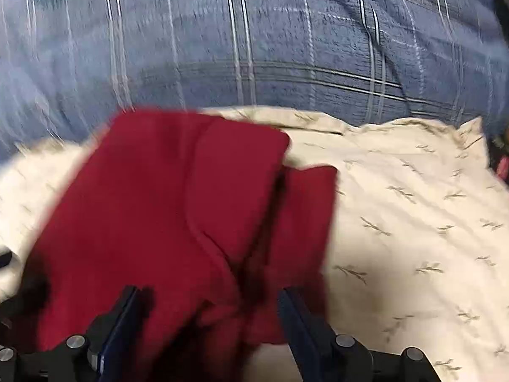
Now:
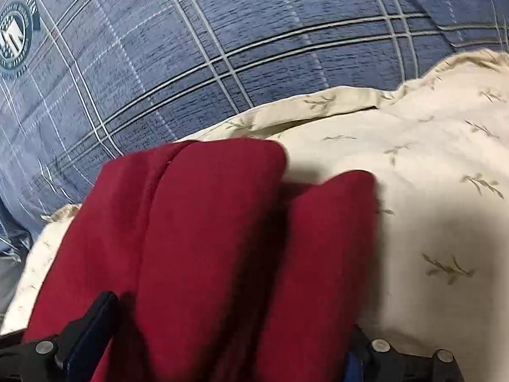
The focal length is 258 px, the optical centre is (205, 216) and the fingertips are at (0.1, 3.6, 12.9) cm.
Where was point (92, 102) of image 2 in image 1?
[123, 56]
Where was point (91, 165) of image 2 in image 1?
[96, 110]
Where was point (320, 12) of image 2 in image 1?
[330, 61]
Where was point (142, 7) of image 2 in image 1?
out of view
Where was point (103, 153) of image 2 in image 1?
[114, 103]
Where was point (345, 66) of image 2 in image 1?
[330, 101]
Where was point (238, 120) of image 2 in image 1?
[244, 112]
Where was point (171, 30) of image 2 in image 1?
[218, 28]
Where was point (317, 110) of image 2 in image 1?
[301, 123]
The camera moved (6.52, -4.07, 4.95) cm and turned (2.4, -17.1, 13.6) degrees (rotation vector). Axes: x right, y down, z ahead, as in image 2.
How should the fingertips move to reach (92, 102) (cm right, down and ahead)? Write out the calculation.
Match in image 1: (123, 56)
Lens distortion: too large to triangulate
Depth by eye ≈ 25.0 cm
Right of the camera ≈ -12.6 cm
Down from the camera ≈ -12.7 cm
From the fingertips = (right, down, depth) - fingertips = (-12.6, -12.7, 25.0) - (0.1, 3.6, 12.9) = (-12.7, -16.3, 12.1) cm
If I closed now, would that point be between the fingertips? no
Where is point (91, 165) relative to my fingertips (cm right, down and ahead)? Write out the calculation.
Match in image 1: (96, 110)
Lens distortion: too large to triangulate
Depth by eye ≈ 30.1 cm
Right of the camera ≈ -14.5 cm
Down from the camera ≈ -6.4 cm
From the fingertips = (right, down, depth) - fingertips = (-14.5, -6.4, 30.1) - (0.1, 3.6, 12.9) = (-14.6, -10.0, 17.2) cm
If I closed now, would that point be between the fingertips? no
